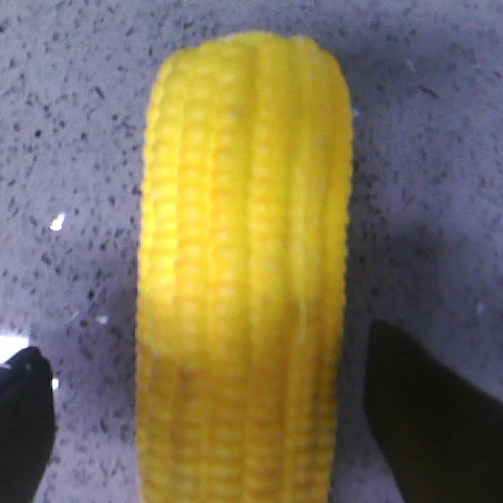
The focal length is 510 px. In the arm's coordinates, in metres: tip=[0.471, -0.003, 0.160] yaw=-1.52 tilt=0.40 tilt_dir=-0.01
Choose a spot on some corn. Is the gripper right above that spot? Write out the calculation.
Corn: at (246, 152)
Spot straight below the gripper: (216, 381)
Offset right in the picture ≈ 0.007 m
Offset up in the picture ≈ 0.050 m
Picture right, in the arm's axes = (cos(yaw), sin(yaw)) = (cos(-1.52), sin(-1.52)) = (0.051, -0.999)
Picture up, in the arm's axes = (-sin(yaw), cos(yaw)) = (0.999, 0.051)
Move = offset right × picture right + offset up × picture up = 0.007 × (0.051, -0.999) + 0.050 × (0.999, 0.051) = (0.050, -0.004) m
Goal = tip + move = (0.471, -0.003) + (0.050, -0.004) = (0.521, -0.007) m
Distance to move = √(0.050² + (-0.004)²) = 0.050 m
Lined up (within 0.02 m)? 0.050 ≥ 0.02, so no
